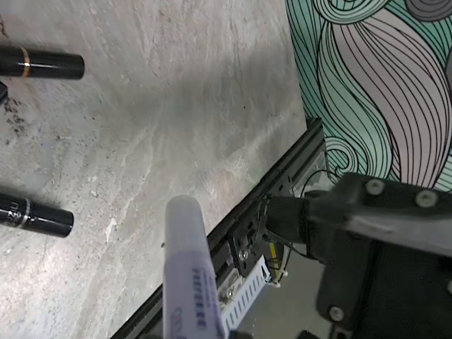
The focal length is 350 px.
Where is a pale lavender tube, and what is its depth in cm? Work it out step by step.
Position in the image: (193, 325)
Opposite edges: (163, 303), (217, 302)
Apparent size = sqrt((217 - 163)^2 + (303 - 302)^2) = 54 px
Physical size ≈ 1.6 cm
Depth = focal length * physical size / apparent size = 350 * 1.6 / 54 = 10.4 cm
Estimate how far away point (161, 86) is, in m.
0.38
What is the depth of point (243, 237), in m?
0.48
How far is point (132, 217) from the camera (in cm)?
34.5
